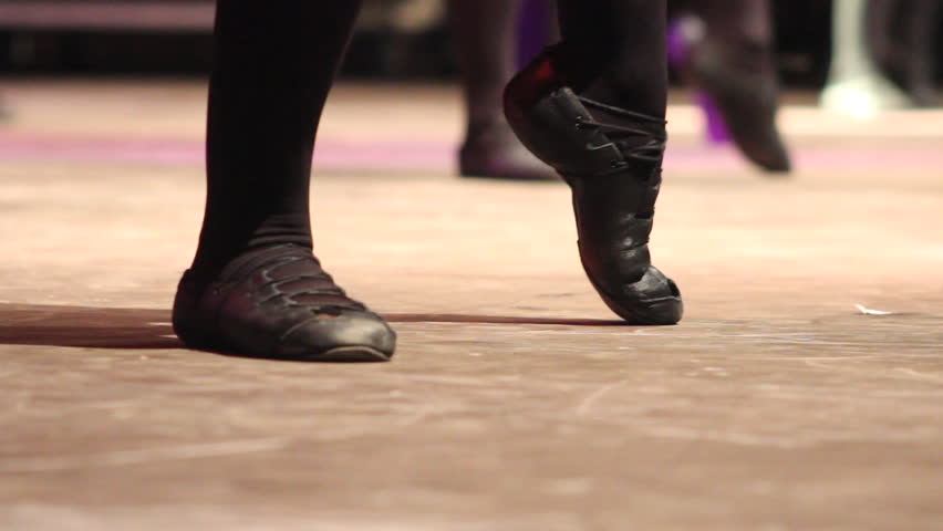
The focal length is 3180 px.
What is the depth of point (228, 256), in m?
2.483
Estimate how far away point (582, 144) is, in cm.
258.3
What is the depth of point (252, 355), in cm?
242.1
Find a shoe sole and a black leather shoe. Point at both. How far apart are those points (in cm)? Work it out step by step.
Shoe sole: pixel (314, 357), depth: about 238.9 cm
Black leather shoe: pixel (602, 186), depth: about 260.3 cm
Gap across the image: about 26.2 cm
Depth gap = 260.3 - 238.9 = 21.4 cm
Distance = sqrt(gap across the image^2 + depth gap^2) = sqrt(26.2^2 + 21.4^2) = 33.8 cm
